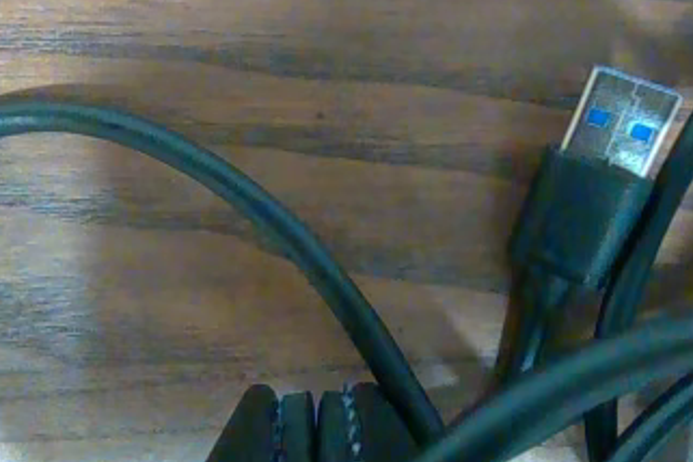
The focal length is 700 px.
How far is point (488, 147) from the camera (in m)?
0.108
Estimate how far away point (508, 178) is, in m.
0.109
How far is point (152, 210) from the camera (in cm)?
10.6
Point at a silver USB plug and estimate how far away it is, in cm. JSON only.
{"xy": [629, 106], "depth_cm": 10.3}
